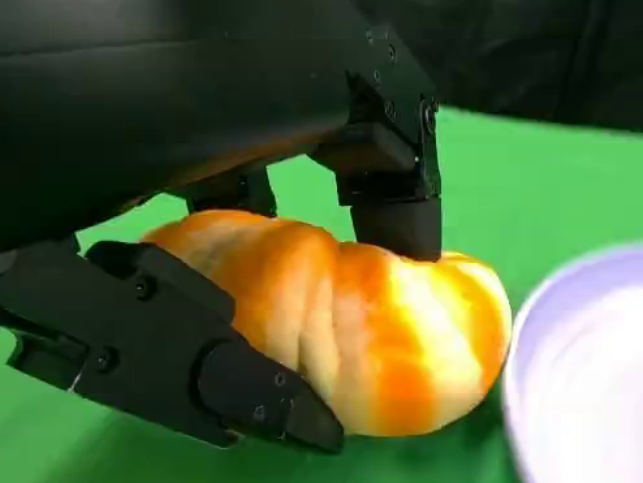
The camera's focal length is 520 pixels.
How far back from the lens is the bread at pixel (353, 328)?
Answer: approx. 4.6 in
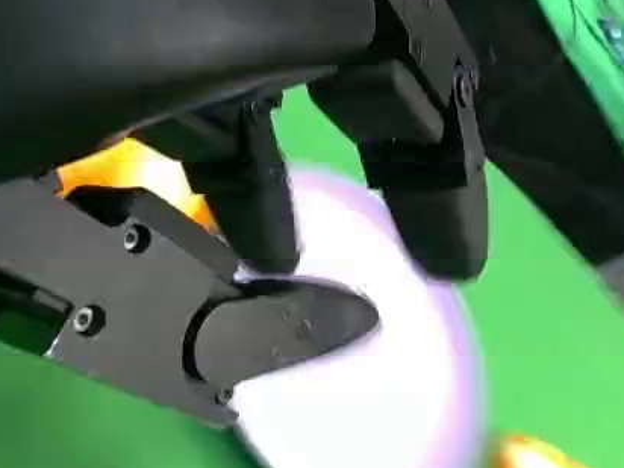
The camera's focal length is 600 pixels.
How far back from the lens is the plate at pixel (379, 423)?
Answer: approx. 12.9 in
